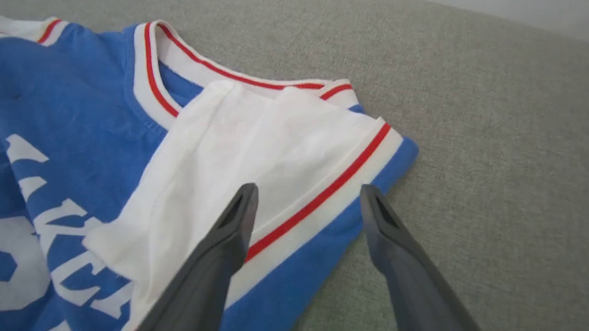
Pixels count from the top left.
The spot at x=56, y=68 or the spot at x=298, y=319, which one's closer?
The spot at x=298, y=319
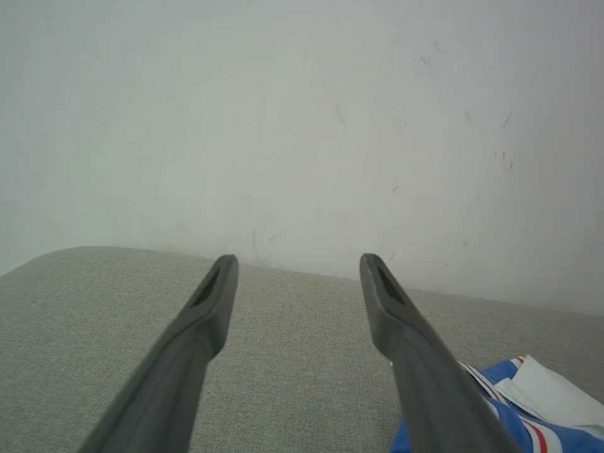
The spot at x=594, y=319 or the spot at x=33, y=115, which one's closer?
The spot at x=594, y=319
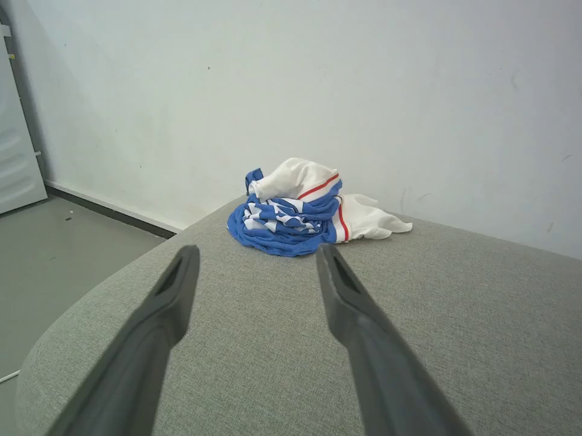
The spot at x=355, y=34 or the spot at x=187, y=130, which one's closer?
The spot at x=355, y=34
